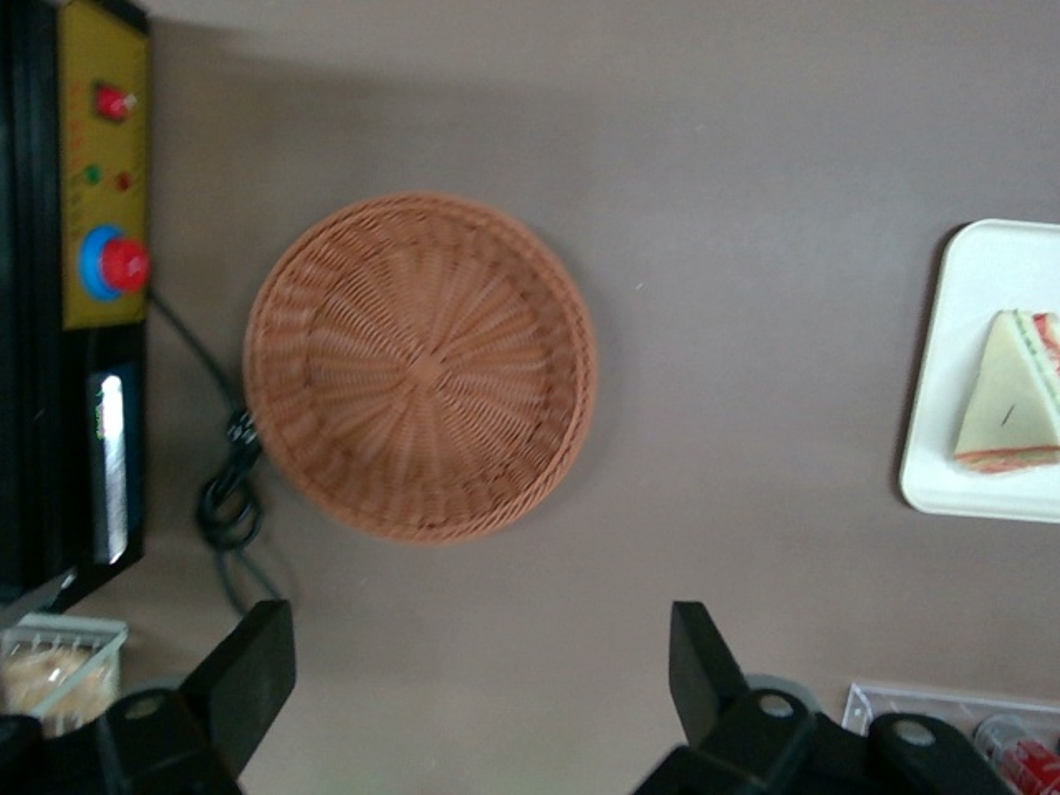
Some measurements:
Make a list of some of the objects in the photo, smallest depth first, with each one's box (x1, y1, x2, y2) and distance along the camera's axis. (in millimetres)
1. black and yellow control box: [0, 0, 151, 610]; 446 mm
2. white rectangular plate: [901, 220, 1060, 522]; 564 mm
3. sandwich wedge: [954, 310, 1060, 474]; 567 mm
4. round wicker basket: [245, 194, 598, 543]; 572 mm
5. clear plastic tray: [0, 614, 128, 735]; 617 mm
6. clear plastic tray: [841, 682, 1060, 749]; 643 mm

